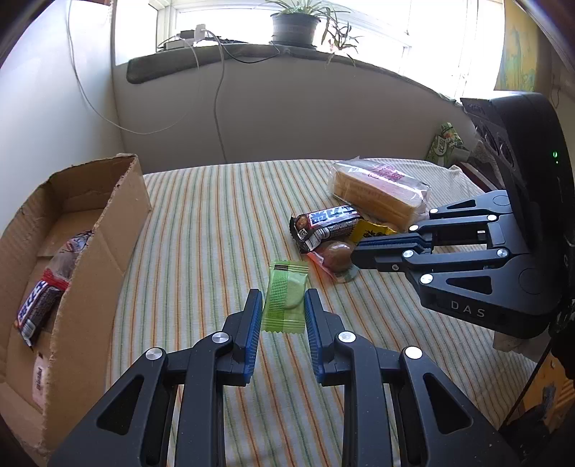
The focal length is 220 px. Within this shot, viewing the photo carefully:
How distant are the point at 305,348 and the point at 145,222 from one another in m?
0.19

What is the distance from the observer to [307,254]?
7.40 inches

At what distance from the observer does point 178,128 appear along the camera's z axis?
1.657 ft

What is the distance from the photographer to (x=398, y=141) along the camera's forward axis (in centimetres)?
72.4

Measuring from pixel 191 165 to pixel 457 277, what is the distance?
0.67m

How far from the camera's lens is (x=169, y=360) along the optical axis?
6.5 centimetres

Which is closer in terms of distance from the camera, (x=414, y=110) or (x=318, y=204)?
(x=318, y=204)

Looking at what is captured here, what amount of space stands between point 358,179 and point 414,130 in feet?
2.50

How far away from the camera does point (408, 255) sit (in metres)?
0.12

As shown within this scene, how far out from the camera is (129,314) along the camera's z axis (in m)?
0.13

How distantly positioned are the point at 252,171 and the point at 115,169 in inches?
6.66

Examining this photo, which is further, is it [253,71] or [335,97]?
[335,97]

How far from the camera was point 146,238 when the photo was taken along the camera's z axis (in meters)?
0.18

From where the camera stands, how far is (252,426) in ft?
0.30

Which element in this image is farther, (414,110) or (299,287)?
(414,110)

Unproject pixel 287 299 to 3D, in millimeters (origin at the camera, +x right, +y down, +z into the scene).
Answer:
(2, 34, 123)

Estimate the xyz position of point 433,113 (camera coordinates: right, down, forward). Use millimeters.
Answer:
(626, -522, 647)

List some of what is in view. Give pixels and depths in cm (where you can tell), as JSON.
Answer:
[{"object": "striped table", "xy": [201, 230], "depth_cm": 19.6}, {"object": "cardboard box", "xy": [90, 230]}, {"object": "green wafer packet", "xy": [286, 295], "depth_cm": 12.4}]
